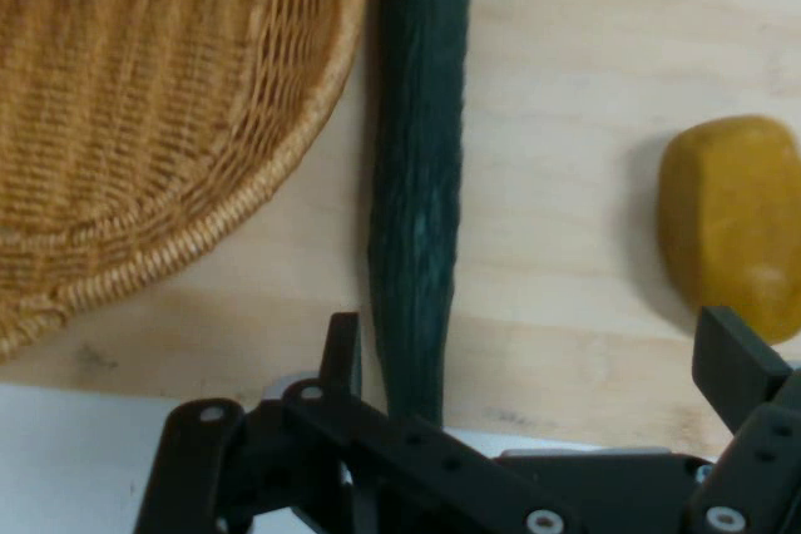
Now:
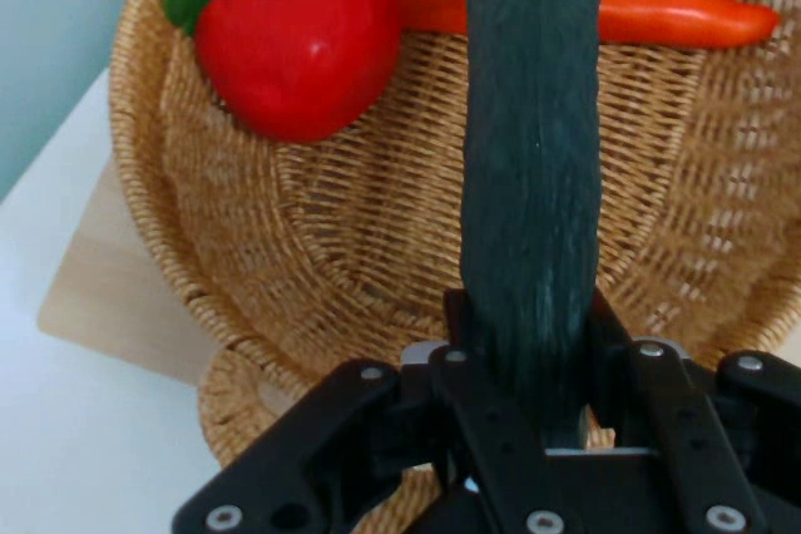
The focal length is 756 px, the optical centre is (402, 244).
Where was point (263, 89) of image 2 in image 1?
out of view
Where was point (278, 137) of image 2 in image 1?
out of view
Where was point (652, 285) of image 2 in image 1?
[247, 156]
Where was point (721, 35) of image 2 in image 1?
out of view
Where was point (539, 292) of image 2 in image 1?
out of view
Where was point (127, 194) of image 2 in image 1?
out of view
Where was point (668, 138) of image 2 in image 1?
[248, 18]
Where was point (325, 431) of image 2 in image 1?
on the gripper
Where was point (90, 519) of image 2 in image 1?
out of view
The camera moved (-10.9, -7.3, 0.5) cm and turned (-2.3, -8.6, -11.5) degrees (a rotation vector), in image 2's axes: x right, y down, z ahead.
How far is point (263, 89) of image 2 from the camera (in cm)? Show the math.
Match in image 1: out of view, so can't triangulate
Depth by eye ~ 30.3 cm
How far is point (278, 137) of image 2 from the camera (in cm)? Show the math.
Match in image 1: out of view, so can't triangulate
Depth by eye ~ 32.1 cm
